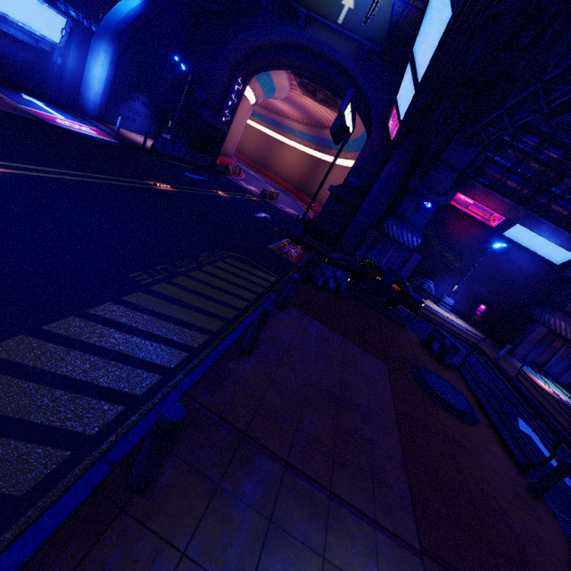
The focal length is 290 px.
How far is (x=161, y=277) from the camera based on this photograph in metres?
6.80

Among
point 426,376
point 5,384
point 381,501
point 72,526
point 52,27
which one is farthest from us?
point 52,27

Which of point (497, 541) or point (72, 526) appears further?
point (497, 541)

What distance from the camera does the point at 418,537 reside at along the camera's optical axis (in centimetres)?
397

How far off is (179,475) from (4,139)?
12117mm

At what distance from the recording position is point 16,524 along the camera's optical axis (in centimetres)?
241

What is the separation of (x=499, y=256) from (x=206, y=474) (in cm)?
2575

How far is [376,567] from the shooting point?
11.0ft

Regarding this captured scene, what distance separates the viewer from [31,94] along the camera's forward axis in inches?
676

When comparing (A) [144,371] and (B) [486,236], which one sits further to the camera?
(B) [486,236]

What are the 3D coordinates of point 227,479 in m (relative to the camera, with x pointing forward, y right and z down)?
(3.38, -0.68, 2.30)

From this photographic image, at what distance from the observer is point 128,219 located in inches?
342

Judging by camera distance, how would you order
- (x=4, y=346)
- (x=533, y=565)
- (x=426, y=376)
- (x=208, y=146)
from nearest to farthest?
1. (x=4, y=346)
2. (x=533, y=565)
3. (x=426, y=376)
4. (x=208, y=146)

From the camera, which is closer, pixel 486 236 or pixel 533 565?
pixel 533 565

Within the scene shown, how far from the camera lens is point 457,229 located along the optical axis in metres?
22.1

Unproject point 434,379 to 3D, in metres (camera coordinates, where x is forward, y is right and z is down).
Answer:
(8.96, 4.69, 2.95)

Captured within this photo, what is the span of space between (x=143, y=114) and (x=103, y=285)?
75.0 feet

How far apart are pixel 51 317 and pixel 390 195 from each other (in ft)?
64.6

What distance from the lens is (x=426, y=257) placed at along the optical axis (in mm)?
23125

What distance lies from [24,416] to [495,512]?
295 inches

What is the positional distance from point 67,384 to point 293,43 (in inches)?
1103

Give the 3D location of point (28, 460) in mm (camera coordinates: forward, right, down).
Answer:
(2795, -2520, 1716)

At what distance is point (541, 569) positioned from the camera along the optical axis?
15.0 feet
